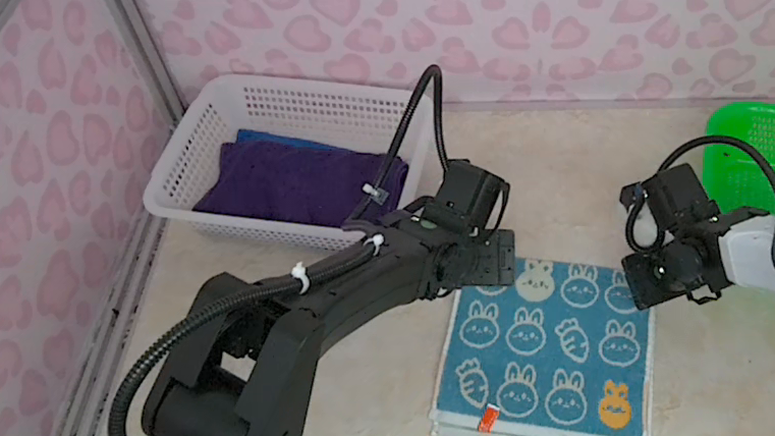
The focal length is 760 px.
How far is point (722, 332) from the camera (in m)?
0.978
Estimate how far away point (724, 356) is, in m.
0.960
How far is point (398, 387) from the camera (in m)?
0.931
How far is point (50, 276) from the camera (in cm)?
94.9
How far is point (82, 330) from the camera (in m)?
1.021
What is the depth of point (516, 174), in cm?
115.0
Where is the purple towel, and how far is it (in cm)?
(257, 180), 108.4 cm
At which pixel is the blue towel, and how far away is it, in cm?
(243, 134), 116.8 cm
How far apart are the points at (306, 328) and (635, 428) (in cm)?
51.3
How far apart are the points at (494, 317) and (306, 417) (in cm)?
46.3
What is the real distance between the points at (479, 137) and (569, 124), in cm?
14.6
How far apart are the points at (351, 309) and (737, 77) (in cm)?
85.9
